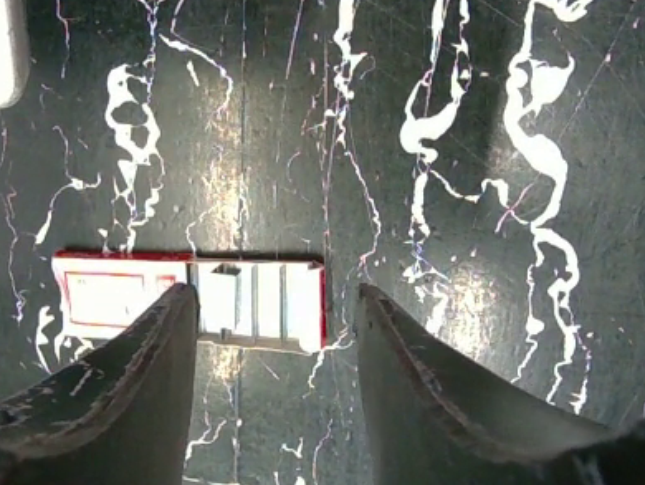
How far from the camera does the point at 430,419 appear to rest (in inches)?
3.01

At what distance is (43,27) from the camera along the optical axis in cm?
27.8

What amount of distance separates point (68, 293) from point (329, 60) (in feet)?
0.531

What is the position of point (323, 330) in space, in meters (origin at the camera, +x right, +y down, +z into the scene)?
(0.000, 0.038, 0.286)

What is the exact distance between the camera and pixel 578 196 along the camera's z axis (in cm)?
25.6

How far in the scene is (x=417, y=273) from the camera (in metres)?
0.277

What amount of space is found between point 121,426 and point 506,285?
0.220m

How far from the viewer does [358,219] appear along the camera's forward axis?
0.275 m

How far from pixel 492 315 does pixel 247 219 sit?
0.112 meters

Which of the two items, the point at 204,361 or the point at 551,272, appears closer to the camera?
the point at 551,272

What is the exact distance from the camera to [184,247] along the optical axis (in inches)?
11.56

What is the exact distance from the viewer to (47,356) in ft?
1.064

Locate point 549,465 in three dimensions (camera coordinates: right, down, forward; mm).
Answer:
(16, 15, 46)

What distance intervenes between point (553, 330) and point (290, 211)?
0.392ft

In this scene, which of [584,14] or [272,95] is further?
[272,95]

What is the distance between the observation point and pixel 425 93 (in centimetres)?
25.6

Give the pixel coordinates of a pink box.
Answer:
[118,297]

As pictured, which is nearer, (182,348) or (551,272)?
(182,348)
